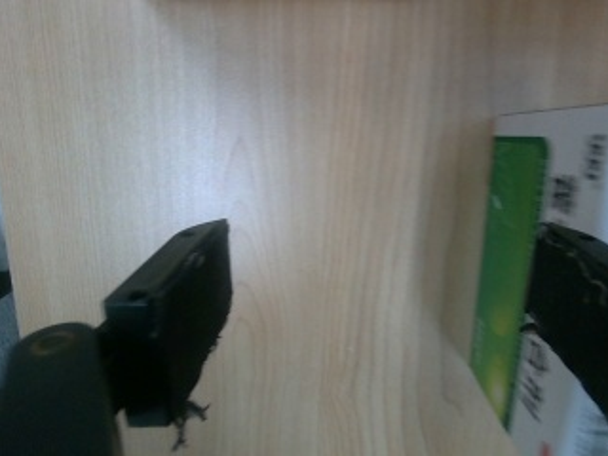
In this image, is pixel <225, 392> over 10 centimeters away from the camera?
Yes
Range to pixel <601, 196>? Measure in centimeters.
Roughly 12.1 centimeters
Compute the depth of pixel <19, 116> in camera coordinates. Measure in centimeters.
Roughly 21.7 centimeters
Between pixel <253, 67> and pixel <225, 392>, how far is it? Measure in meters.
Roughly 0.181 meters
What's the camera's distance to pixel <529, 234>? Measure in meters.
Roughly 0.166 meters
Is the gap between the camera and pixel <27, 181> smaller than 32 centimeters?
Yes
